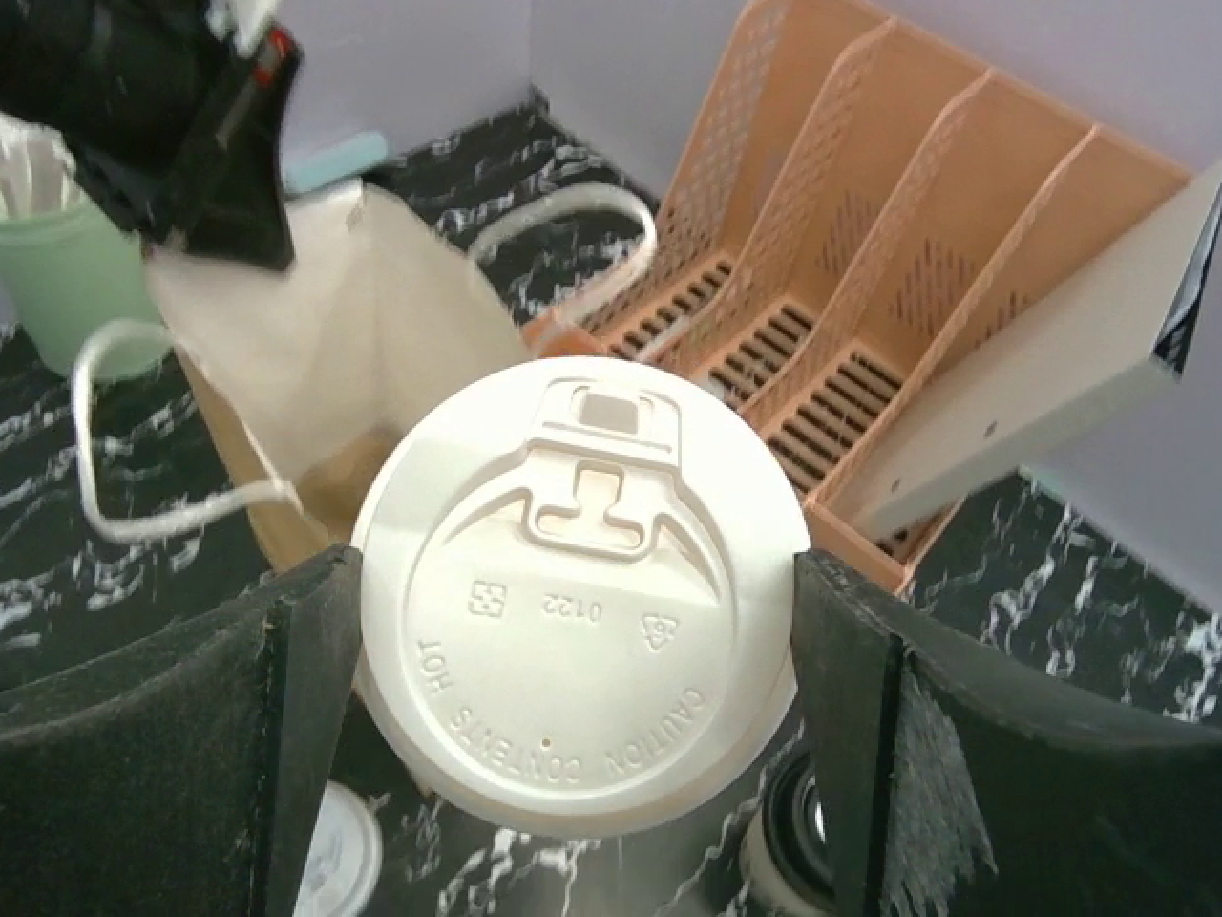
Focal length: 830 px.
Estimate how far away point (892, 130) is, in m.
0.622
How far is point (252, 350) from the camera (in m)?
0.400
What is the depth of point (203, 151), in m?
0.312
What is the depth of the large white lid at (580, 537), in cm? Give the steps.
Real span ≈ 8.3 cm
Endpoints: (580, 358), (580, 835)
Span in the image = 835 − 358 = 477 px
Distance = focal length × real span ÷ span in the image = 830 × 8.3 ÷ 477 = 14.4 cm
